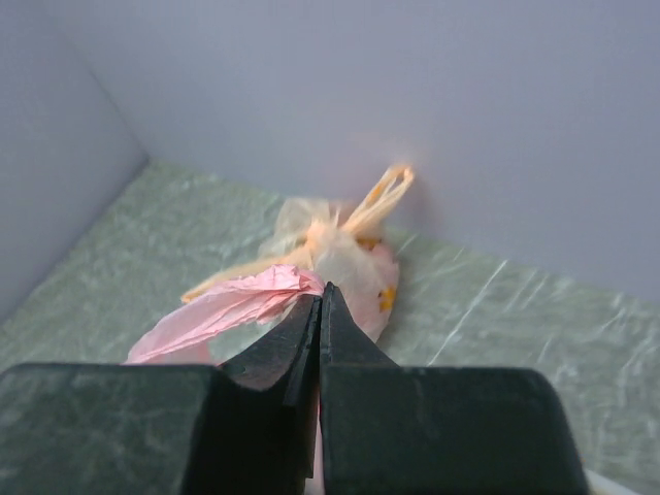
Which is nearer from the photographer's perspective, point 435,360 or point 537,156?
point 537,156

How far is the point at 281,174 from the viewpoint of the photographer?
0.751m

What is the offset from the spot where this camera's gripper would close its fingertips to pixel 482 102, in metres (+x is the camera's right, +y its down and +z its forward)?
(0.168, -0.179, 0.305)

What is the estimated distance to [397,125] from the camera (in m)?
0.535

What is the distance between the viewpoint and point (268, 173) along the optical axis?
30.19 inches

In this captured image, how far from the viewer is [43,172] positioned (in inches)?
29.21

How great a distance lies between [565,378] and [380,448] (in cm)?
61.1

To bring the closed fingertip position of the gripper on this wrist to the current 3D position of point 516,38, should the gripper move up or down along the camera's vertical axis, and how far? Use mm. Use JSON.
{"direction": "up", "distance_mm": 217}

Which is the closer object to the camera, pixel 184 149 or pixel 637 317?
pixel 637 317

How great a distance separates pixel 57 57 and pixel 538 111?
790mm

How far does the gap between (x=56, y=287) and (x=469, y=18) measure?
2.666 feet

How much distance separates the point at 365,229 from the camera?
0.581 metres

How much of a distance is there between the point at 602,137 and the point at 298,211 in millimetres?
383

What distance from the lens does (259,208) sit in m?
0.786

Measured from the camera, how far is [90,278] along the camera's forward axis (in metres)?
0.756

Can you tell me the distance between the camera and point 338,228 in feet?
1.824

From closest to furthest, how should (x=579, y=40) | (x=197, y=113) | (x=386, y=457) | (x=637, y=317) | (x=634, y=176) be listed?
(x=386, y=457) → (x=579, y=40) → (x=634, y=176) → (x=637, y=317) → (x=197, y=113)

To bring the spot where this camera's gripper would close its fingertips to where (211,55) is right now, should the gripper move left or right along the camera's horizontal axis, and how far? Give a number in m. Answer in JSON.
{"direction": "left", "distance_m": 0.179}

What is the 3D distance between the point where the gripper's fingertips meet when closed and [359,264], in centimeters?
38.3

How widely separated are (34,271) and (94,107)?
0.339 m

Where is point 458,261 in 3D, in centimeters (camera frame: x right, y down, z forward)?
(19.6, 2.6, 65.7)

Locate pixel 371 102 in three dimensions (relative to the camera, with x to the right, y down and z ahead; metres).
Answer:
(0.044, -0.186, 0.527)

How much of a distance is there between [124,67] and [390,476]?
0.847 meters

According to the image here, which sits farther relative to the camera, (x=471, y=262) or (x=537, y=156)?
(x=471, y=262)

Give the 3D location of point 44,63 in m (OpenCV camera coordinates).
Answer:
(-0.509, -0.316, 0.698)

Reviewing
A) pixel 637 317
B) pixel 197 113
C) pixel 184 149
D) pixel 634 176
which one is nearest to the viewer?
pixel 634 176

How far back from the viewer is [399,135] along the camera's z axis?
54.9 cm
